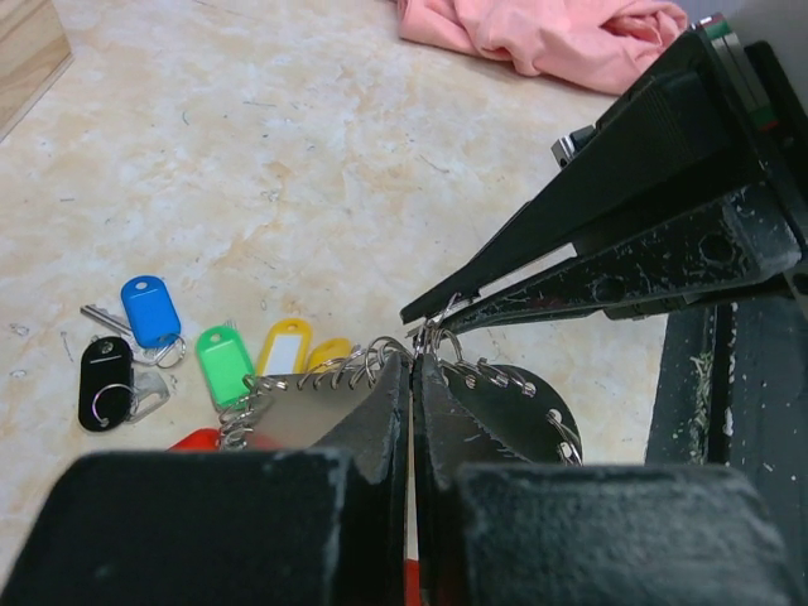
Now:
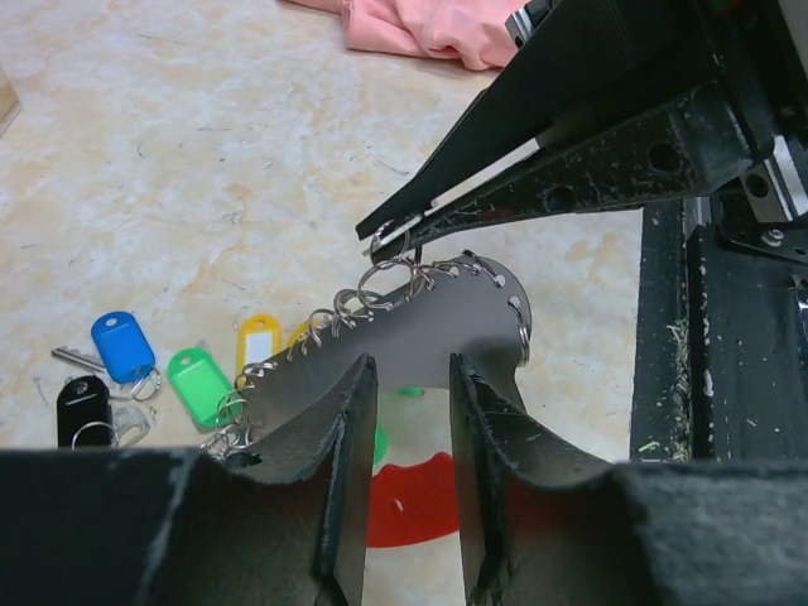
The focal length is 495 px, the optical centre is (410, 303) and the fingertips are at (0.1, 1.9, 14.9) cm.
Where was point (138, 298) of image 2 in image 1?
[169, 265]
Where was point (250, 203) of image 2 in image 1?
[289, 183]
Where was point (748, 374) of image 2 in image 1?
[769, 417]
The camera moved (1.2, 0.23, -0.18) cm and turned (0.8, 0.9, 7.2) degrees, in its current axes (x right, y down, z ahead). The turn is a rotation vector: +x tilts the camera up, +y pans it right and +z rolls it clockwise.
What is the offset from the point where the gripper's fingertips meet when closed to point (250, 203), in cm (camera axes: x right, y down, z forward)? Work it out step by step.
Same point in image 1: (289, 183)
Lens distortion: small
With the camera's turn undone = (289, 183) rotated by (-0.8, -0.9, -7.2) degrees = (267, 206)
Parallax in x = 267 - 250 = 17 px
Pixels from centre = 267 - 410 = -143 px
Depth = (focal length × move right - pixels from centre × move ahead) / parallax = (495 × 1.2 - (-143) × (-0.18)) / 17 = (594 - 25.74) / 17 = 568.26 / 17 = 33.4 cm
Right of the camera = (x - centre x) × depth / focal length = (250 - 410) × 33.4 / 495 = -10.8 cm
Down from the camera = (y - centre y) × depth / focal length = (203 - 303) × 33.4 / 495 = -6.7 cm
From the fingertips = (right, down, depth) - fingertips = (-10.8, -6.7, 33.4) - (0.1, 1.9, 14.9) = (-10.9, -8.6, 18.5) cm
Between the fingers? no
